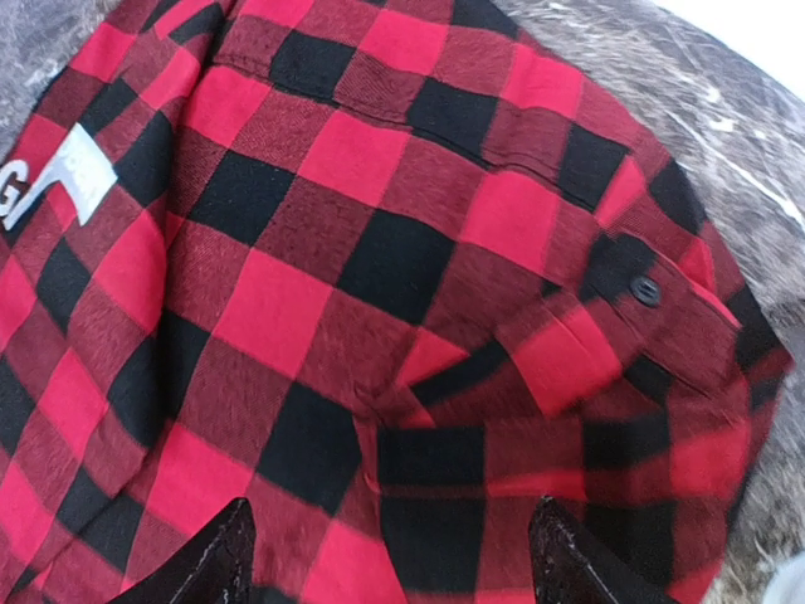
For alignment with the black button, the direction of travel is right.
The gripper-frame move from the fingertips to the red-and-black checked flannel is 0.0 centimetres to the left, 1.9 centimetres up and 9.2 centimetres forward.
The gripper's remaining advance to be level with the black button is 7.5 centimetres.
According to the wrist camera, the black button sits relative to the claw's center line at 2.8 centimetres up.
